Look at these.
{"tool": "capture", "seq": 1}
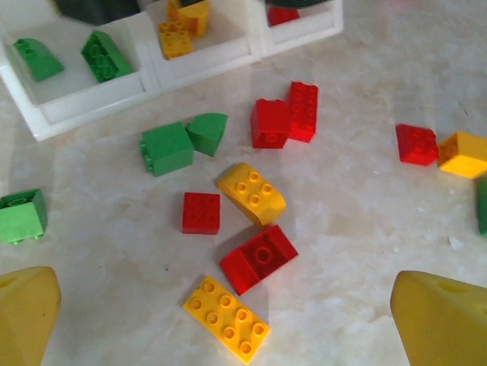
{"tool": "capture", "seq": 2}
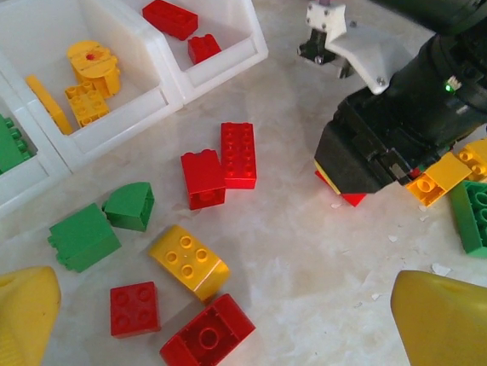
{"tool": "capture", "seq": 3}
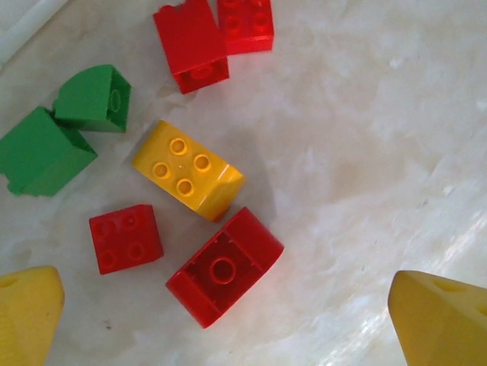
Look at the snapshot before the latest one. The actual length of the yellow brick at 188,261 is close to 2.4 inches.
